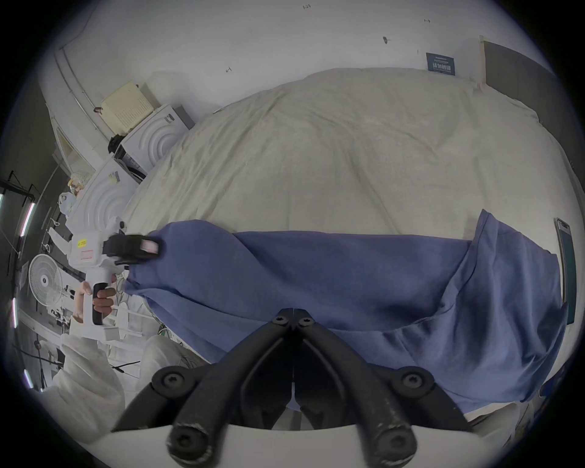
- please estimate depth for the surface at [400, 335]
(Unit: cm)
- Somewhere near 8.9 cm.
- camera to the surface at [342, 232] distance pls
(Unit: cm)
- The camera is 16.8 cm from the surface at [342, 232].
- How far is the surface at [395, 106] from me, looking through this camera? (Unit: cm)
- It's 25.2 cm away.
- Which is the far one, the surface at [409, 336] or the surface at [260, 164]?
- That would be the surface at [260, 164].
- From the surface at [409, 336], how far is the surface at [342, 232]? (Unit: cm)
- Close to 11.2 cm.
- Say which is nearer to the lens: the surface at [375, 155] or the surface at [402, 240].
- Should be the surface at [402, 240].
